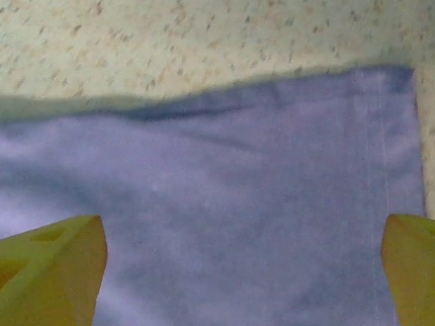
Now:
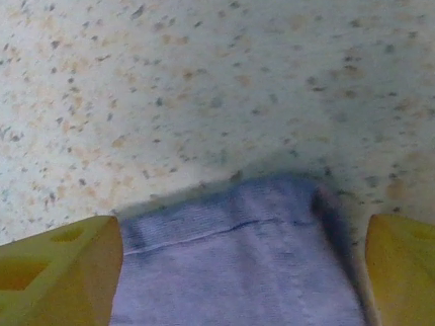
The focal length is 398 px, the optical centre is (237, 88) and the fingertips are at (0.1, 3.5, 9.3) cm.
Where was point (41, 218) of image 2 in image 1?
[143, 96]
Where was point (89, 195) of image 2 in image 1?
[185, 82]
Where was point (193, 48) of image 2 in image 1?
out of view
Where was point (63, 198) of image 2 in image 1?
[162, 83]
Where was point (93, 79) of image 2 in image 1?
[198, 0]
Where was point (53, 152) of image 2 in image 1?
[157, 50]
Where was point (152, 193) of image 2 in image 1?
[235, 80]
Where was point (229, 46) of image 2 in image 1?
out of view
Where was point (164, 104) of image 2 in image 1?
[251, 21]
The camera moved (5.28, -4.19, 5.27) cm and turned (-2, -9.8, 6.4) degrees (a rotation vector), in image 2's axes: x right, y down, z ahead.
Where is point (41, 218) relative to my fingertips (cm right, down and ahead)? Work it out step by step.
Match in image 1: (143, 96)
Lens distortion: small
Without the rotation = (143, 96) rotated by (2, 9.8, -6.4) degrees = (213, 88)
Shift in x = 213 - 41 = 172 px
Pixels from centre = 213 - 237 = -24 px
Depth = (focal length * move right - pixels from centre * move ahead) / shift = (398 * 5.28 - (-24) * 5.27) / 172 = (2101.44 - (-126.48)) / 172 = 2227.92 / 172 = 13.0 cm
Right of the camera = (x - centre x) * depth / focal length = (41 - 237) * 13.0 / 398 = -6.4 cm
Down from the camera = (y - centre y) * depth / focal length = (218 - 88) * 13.0 / 398 = 4.2 cm
Offset = (right, down, depth) - fingertips = (-6.4, 4.2, 13.0) - (0.1, 3.5, 9.3) = (-6.5, 0.7, 3.7) cm
Is that point where the fingertips would close? no
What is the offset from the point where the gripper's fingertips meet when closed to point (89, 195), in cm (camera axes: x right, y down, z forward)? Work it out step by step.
Match in image 1: (185, 82)
Lens distortion: small
Without the rotation = (185, 82) rotated by (2, 9.8, -6.4) degrees = (252, 70)
Shift in x = 252 - 89 = 163 px
Pixels from centre = 252 - 237 = 15 px
Depth = (focal length * move right - pixels from centre * move ahead) / shift = (398 * 5.28 - 15 * 5.27) / 163 = (2101.44 - 79.05) / 163 = 2022.39 / 163 = 12.4 cm
Right of the camera = (x - centre x) * depth / focal length = (89 - 237) * 12.4 / 398 = -4.6 cm
Down from the camera = (y - centre y) * depth / focal length = (195 - 88) * 12.4 / 398 = 3.3 cm
Offset = (right, down, depth) - fingertips = (-4.6, 3.3, 12.4) - (0.1, 3.5, 9.3) = (-4.7, -0.2, 3.1) cm
Is that point where the fingertips would close? no
